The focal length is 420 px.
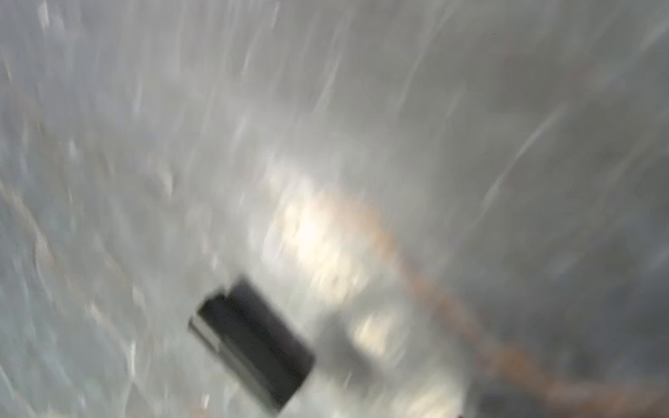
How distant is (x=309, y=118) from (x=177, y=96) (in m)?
0.044

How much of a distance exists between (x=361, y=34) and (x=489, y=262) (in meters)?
0.056

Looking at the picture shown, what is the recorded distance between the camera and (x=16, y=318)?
0.177 m

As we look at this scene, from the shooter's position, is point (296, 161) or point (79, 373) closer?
point (296, 161)

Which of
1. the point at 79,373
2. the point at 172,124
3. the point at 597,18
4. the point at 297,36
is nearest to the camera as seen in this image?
the point at 597,18

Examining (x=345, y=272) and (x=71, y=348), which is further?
(x=71, y=348)

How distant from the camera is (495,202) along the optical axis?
3.58 inches

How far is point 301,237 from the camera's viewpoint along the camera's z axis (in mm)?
112

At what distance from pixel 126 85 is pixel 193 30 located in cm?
3.1

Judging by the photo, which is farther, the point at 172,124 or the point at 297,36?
the point at 172,124

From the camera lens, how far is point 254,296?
0.400 feet

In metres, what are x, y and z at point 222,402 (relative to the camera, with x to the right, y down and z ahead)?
(-0.036, 0.058, 0.133)

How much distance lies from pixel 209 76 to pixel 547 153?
0.285ft

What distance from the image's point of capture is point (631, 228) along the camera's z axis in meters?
0.081

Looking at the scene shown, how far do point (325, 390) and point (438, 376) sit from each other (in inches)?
1.28

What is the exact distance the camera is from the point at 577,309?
8.7 centimetres

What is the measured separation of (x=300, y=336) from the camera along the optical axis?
11.7 centimetres

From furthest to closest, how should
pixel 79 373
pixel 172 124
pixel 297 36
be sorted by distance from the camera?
pixel 79 373 → pixel 172 124 → pixel 297 36

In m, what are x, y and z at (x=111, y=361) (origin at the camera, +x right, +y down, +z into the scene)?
(-0.082, 0.053, 0.154)

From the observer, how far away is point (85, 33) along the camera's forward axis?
0.443ft

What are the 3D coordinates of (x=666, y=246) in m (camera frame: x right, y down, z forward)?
(0.062, 0.007, 0.079)

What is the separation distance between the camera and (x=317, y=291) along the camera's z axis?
112 millimetres

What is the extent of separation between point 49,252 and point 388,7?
149 millimetres
